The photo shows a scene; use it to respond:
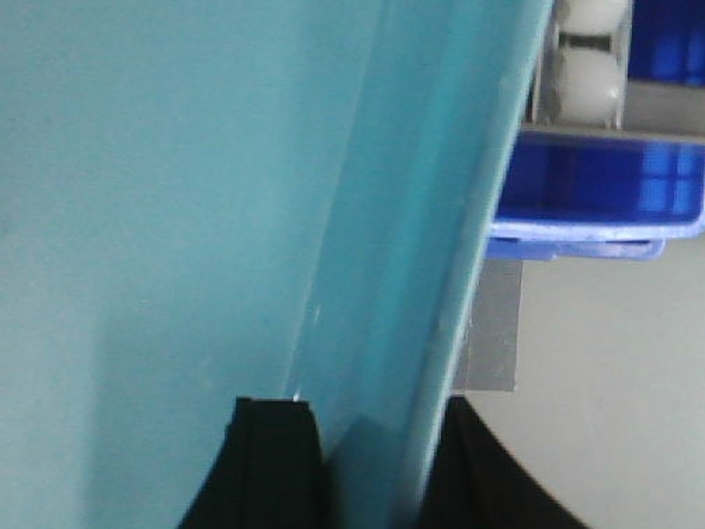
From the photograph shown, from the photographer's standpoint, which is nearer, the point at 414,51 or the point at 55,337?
the point at 414,51

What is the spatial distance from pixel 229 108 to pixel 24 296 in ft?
0.230

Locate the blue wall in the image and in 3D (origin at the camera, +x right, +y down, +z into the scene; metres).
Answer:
(429, 222), at (0.012, -0.006, 0.106)

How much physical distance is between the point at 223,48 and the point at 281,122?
2.3cm

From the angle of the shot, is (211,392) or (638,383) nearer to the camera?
(211,392)

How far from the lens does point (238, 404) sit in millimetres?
110

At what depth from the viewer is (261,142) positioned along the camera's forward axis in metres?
0.179

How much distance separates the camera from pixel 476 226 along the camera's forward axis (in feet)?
0.310

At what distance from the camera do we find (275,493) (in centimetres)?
8.8

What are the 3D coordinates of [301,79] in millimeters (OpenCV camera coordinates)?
(-13, -48, 177)

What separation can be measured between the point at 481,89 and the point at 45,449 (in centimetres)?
14.7

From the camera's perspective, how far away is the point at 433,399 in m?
0.090

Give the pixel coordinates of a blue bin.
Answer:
[604,194]

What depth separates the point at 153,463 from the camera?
0.602 ft

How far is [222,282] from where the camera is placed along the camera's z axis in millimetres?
181

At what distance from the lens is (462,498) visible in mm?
83

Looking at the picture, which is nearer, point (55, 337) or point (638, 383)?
point (55, 337)

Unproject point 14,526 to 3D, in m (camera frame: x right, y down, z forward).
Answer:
(-0.087, 0.068, 0.183)

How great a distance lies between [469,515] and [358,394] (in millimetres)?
36
